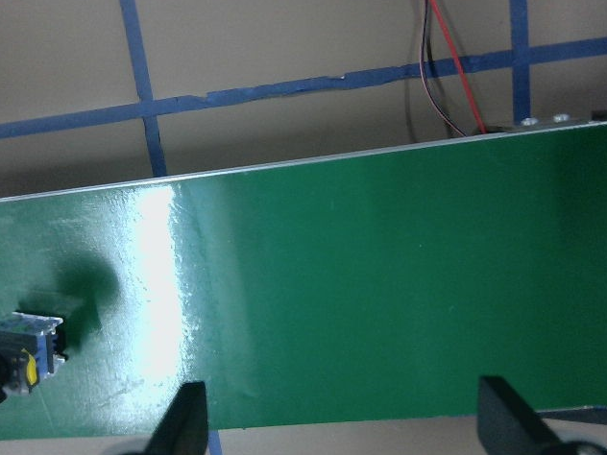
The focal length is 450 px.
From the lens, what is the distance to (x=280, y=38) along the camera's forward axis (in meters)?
0.279

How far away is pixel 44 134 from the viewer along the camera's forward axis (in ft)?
1.014

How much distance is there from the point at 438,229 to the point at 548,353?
0.295 feet

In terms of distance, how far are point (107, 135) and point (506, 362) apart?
285 mm

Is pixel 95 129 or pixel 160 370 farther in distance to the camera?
pixel 95 129

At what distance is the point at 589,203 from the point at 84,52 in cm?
31.1

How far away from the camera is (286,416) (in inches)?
10.16

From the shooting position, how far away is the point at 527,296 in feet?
0.756

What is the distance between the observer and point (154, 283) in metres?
0.251

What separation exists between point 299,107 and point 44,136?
178mm

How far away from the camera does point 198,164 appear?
30.3 centimetres

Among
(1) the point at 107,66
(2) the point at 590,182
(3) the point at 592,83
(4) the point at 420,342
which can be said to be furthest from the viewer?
(1) the point at 107,66

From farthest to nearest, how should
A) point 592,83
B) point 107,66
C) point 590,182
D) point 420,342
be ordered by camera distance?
1. point 107,66
2. point 592,83
3. point 420,342
4. point 590,182

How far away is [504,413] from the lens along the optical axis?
0.124m

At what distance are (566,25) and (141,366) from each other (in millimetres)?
320

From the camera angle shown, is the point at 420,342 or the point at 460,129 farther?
the point at 460,129

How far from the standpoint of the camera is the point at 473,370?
0.241 meters

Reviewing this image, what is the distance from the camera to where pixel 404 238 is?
231mm

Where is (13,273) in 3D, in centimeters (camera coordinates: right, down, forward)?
(-16.8, 2.6, 25.9)

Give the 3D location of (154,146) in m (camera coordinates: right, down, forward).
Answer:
(-0.101, -0.055, 0.303)

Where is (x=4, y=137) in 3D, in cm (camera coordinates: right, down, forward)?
(-20.9, -6.3, 31.2)

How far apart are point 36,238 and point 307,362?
0.168 m

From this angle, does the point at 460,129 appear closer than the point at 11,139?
Yes
